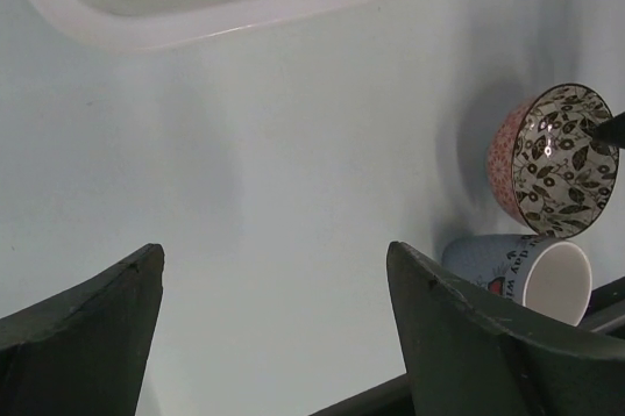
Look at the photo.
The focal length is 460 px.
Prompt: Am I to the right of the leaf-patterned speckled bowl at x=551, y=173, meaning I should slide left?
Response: no

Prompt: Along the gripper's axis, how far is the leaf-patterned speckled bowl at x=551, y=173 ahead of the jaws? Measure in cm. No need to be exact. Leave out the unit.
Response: 18

